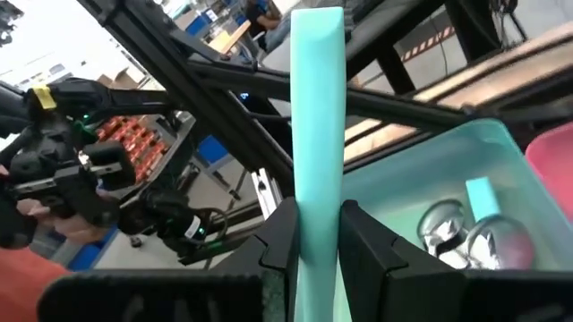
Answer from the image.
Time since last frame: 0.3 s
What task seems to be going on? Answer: Picking up or placing an item at a bin
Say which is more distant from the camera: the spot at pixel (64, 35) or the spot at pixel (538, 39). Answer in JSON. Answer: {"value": "spot at pixel (64, 35)"}
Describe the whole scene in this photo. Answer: A gripper with dark fingers is in the foreground, in what looks like a workshop or lab with black metal framing. Beyond it is a pale green bin with shiny metal items in it, and part of a pink object shows at the right edge. On the left are more black robotic parts, and a person is in the background.
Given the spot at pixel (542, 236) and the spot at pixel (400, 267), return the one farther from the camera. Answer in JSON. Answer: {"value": "spot at pixel (542, 236)"}
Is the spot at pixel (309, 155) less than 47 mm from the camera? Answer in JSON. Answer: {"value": false}
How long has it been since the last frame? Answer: It has been 0.3 s since the last frame.
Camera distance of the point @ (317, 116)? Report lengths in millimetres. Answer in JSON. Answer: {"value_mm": 85}
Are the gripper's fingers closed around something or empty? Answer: They are closed around a long turquoise object.
